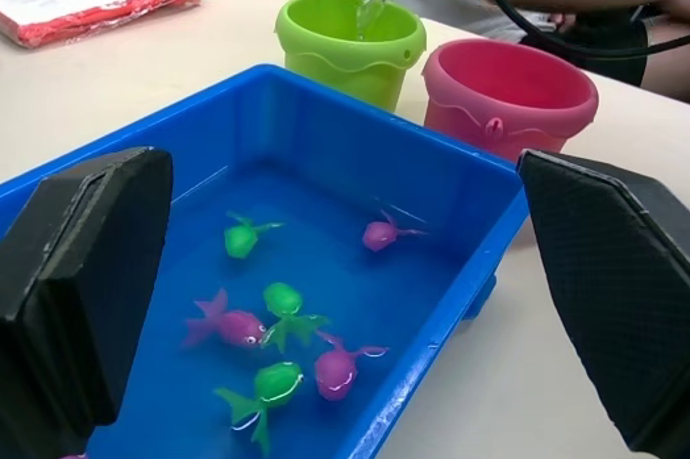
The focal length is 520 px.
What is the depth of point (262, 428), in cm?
21.7
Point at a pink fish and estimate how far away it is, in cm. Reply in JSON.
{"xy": [237, 326], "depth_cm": 24.7}
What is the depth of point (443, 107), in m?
0.33
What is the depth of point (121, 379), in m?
0.07
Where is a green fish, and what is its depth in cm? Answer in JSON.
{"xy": [278, 382], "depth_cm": 22.1}
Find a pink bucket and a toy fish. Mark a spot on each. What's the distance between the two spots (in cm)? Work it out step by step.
Pink bucket: pixel (510, 108), depth ~ 30.0 cm
Toy fish: pixel (283, 303), depth ~ 26.0 cm
Offset across the image ~ 16.7 cm
Depth offset = 30.0 - 26.0 = 4.0 cm
Total distance = sqrt(offset across the image**2 + depth offset**2) = sqrt(16.7**2 + 4.0**2) = 17.2 cm
